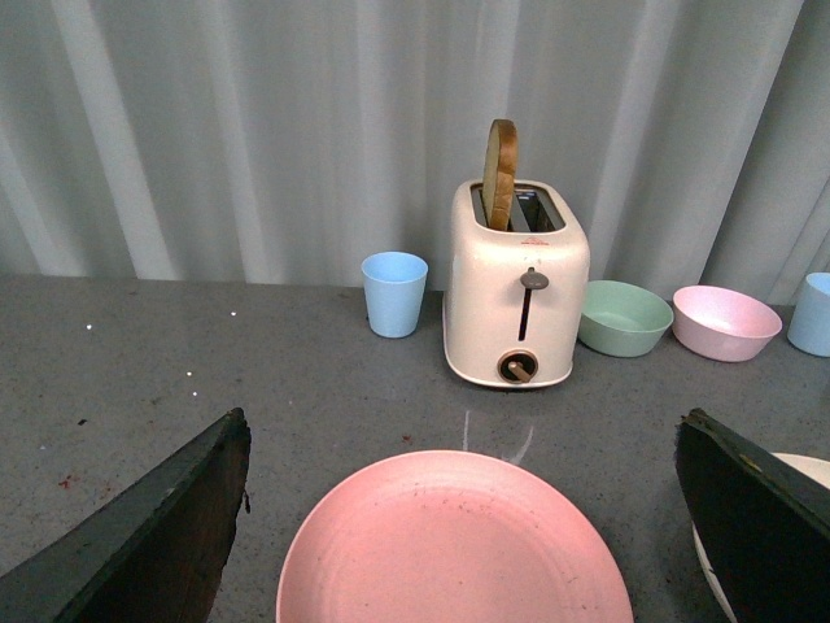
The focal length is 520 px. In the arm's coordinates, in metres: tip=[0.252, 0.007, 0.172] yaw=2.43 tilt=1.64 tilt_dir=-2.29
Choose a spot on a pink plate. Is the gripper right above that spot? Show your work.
Pink plate: pixel (454, 547)
Where the gripper would land: below the image
Offset right in the image ≈ 0.028 m
Offset up in the image ≈ 0.194 m
Image right, in the arm's axes = (cos(yaw), sin(yaw)) = (cos(2.43), sin(2.43)) = (-0.757, 0.653)
Image up, in the arm's axes = (-sin(yaw), cos(yaw)) = (-0.653, -0.757)
Move = offset right × image right + offset up × image up = 0.028 × (-0.757, 0.653) + 0.194 × (-0.653, -0.757) = (-0.148, -0.129) m
Goal = tip + move = (0.252, 0.007) + (-0.148, -0.129) = (0.104, -0.122) m
Distance to move = √((-0.148)² + (-0.129)²) = 0.196 m
Lined up (within 0.02 m)? 0.196 ≥ 0.02, so no
